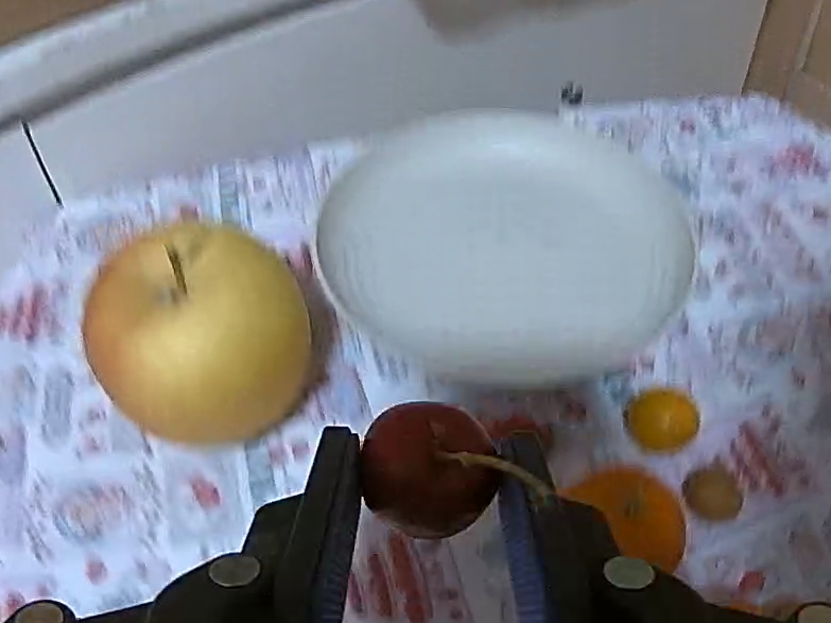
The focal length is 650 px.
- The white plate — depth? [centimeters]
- about 34 cm
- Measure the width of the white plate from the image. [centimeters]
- about 19 cm
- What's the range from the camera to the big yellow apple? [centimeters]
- about 22 cm
